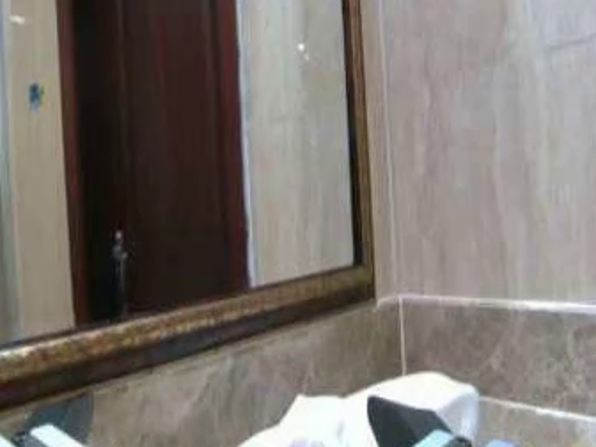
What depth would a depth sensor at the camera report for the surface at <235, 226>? 1.32 m
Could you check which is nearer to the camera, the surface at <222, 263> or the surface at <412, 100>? the surface at <412, 100>
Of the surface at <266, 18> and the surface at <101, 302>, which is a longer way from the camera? the surface at <101, 302>
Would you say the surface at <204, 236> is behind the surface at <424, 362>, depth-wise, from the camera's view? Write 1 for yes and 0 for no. 1
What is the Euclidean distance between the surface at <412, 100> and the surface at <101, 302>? 1.05 m
